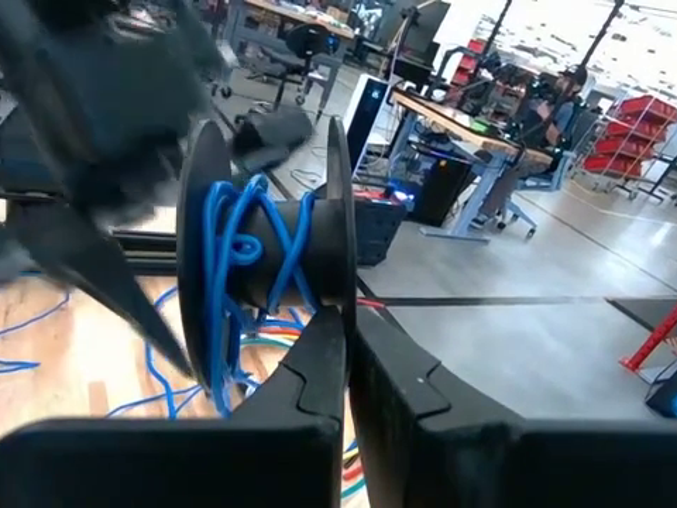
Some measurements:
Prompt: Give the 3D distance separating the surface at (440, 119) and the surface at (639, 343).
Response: 1.825 m

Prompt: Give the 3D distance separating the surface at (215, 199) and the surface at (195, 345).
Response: 0.036 m

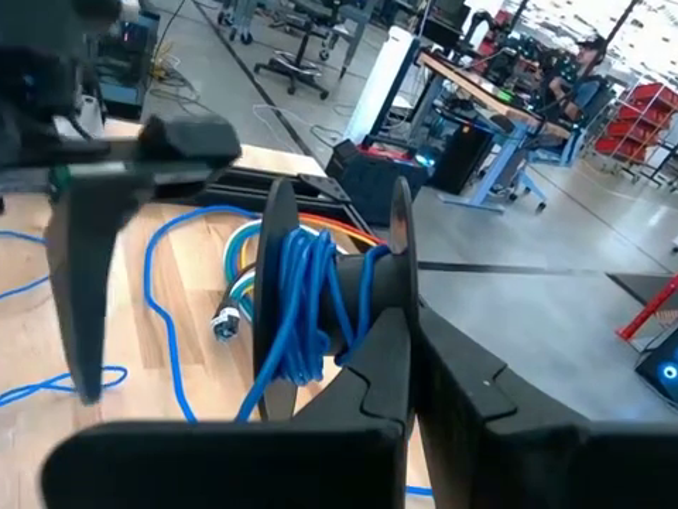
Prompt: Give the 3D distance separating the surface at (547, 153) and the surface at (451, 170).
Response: 0.814 m

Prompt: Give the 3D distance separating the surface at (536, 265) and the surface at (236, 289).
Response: 2.790 m

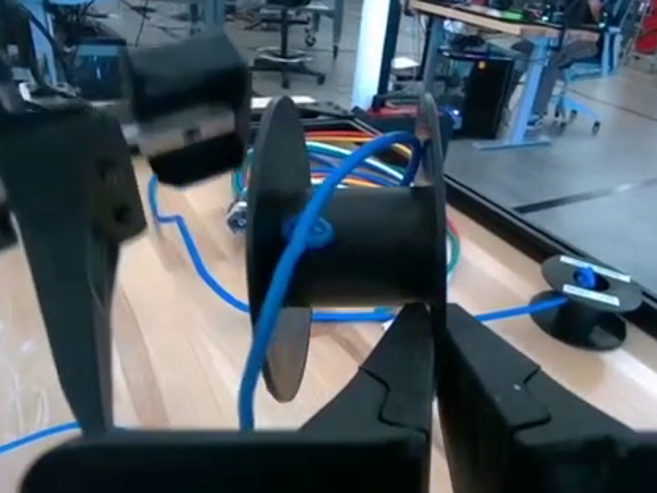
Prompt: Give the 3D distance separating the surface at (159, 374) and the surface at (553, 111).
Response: 3.900 m

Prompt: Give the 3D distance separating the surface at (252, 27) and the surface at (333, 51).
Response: 0.786 m

